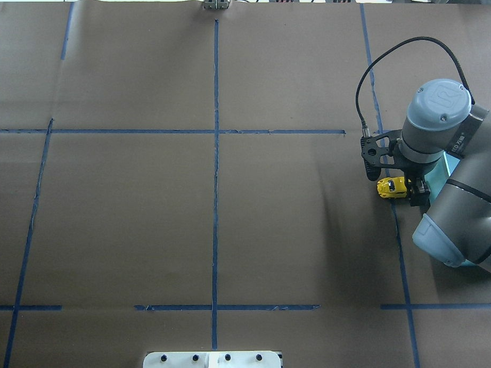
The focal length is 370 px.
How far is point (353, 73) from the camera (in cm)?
96.4
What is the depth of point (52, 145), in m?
0.881
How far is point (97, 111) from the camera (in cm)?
91.9
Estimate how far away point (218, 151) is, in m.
0.882
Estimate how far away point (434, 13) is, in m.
1.029
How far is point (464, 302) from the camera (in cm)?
76.6
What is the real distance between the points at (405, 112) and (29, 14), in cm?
102.9
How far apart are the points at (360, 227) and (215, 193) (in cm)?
32.8
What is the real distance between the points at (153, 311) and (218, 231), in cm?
20.9
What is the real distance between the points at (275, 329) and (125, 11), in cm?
89.1
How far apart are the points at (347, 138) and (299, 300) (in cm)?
39.5
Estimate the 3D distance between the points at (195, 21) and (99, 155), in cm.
45.7
